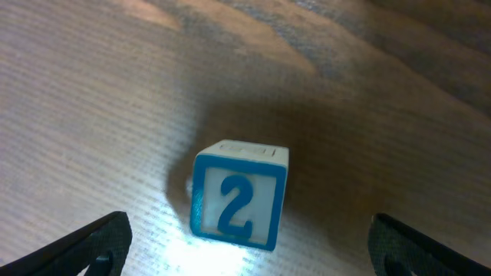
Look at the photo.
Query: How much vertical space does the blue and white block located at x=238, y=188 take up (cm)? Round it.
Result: Its top is 3 centimetres up.
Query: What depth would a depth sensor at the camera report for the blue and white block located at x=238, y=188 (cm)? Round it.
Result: Roughly 8 centimetres from the viewpoint.
